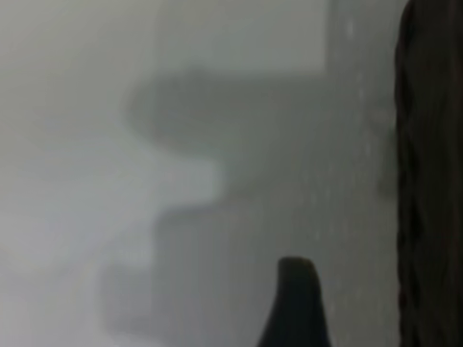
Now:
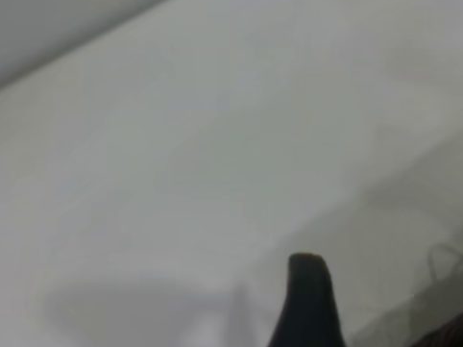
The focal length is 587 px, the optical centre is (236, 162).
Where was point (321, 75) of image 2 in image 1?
out of view
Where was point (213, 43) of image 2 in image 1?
out of view
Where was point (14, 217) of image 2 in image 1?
out of view
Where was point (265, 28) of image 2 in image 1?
out of view
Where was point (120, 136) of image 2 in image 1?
out of view
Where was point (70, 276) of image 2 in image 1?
out of view
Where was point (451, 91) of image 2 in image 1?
out of view
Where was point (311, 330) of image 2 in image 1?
on the gripper
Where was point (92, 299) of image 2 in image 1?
out of view
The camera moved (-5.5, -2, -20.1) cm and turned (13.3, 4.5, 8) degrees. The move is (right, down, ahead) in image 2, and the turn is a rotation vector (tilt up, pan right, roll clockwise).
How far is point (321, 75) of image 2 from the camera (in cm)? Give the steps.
In image 1: out of view, so can't triangulate
Depth by eye ≈ 43.8 cm
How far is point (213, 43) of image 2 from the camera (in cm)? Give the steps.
In image 1: out of view, so can't triangulate
Depth by eye ≈ 44.6 cm
